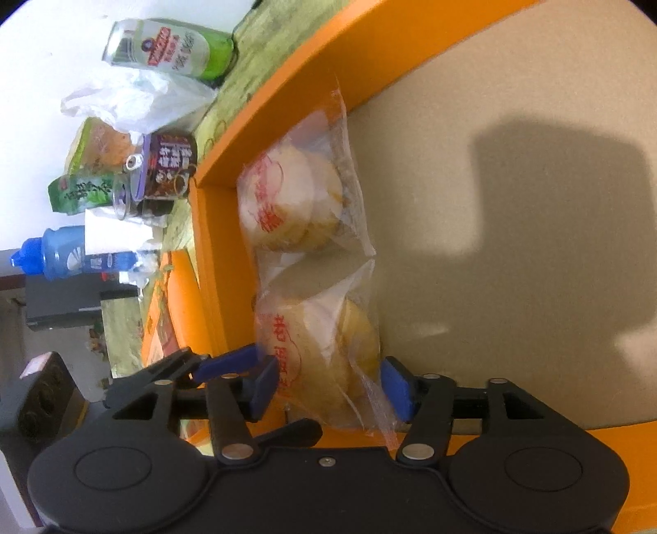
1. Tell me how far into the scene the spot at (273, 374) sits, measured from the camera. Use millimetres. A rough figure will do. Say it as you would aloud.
one hundred nineteen millimetres
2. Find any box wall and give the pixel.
(209, 246)
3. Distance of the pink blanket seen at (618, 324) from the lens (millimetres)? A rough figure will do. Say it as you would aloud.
not in the image
